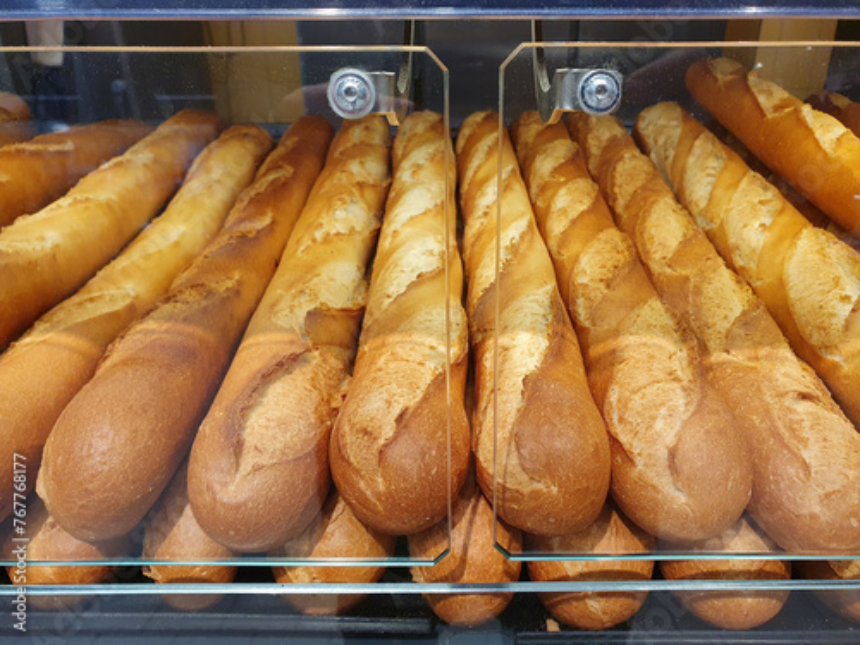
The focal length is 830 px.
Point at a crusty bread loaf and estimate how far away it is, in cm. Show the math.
Pixel: (293, 358)
Edges: (231, 547), (375, 117)
Size in pixels = √((375 − 231)² + (547 − 117)²) = 453 px
Real size ≈ 31.4 cm
Distance from the camera = focal length × real size ÷ size in pixels = 830 × 31.4 ÷ 453 = 57.5 cm
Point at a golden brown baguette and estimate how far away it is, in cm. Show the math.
Pixel: (635, 356)
Edges: (528, 112), (711, 535)
Size in pixels = √((711 − 528)² + (535 − 112)²) = 461 px
Real size ≈ 31.6 cm
Distance from the camera = focal length × real size ÷ size in pixels = 830 × 31.6 ÷ 461 = 56.9 cm
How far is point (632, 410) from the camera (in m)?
0.551
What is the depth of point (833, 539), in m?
0.514
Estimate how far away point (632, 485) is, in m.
0.532
